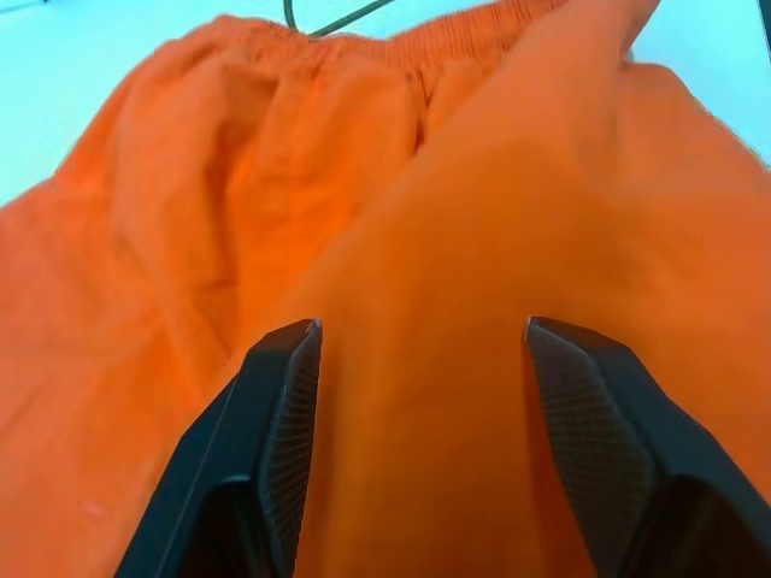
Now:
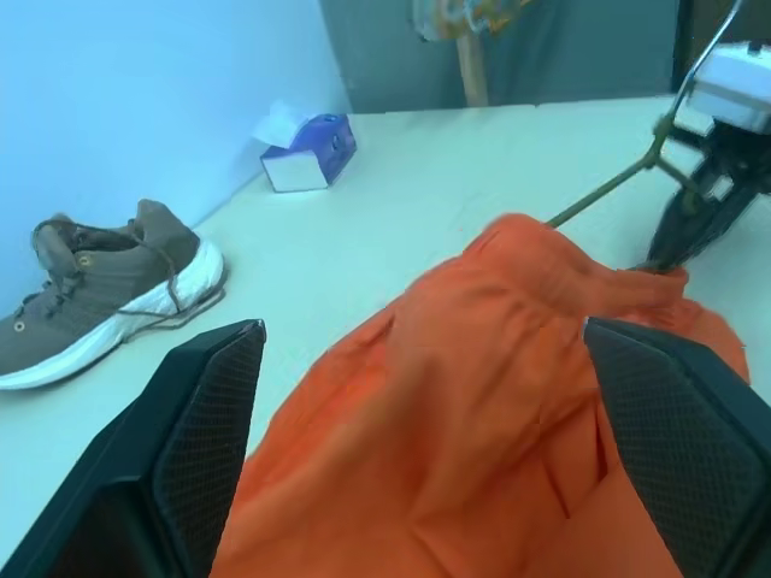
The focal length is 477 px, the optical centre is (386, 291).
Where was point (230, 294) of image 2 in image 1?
out of view
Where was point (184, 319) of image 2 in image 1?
out of view
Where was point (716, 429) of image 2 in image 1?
on the gripper
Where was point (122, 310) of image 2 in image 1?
out of view
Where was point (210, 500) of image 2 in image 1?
on the gripper
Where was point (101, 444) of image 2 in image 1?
on the gripper
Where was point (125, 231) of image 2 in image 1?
out of view
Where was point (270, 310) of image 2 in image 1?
out of view
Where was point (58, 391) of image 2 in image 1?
out of view
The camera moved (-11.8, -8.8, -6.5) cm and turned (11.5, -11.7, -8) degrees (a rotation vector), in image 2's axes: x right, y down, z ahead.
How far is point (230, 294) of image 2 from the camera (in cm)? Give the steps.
Same point in image 1: out of view, so can't triangulate
Depth by eye ≈ 51.0 cm
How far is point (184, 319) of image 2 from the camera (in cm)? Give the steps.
Same point in image 1: out of view, so can't triangulate
Depth by eye ≈ 49.2 cm
